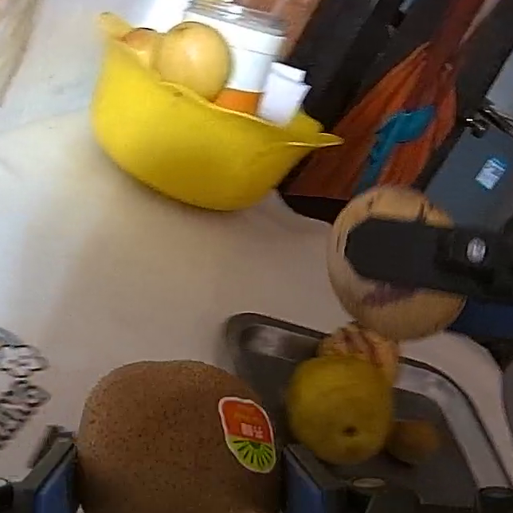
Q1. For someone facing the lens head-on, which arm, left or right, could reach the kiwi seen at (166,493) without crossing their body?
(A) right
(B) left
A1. (A)

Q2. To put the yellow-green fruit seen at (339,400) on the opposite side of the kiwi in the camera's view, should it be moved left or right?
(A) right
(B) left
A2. (B)

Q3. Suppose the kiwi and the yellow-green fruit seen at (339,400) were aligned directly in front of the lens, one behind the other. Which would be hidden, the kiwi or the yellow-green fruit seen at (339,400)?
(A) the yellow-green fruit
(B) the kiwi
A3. (A)

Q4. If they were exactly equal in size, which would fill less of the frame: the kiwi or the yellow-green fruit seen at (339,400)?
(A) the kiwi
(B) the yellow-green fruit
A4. (B)

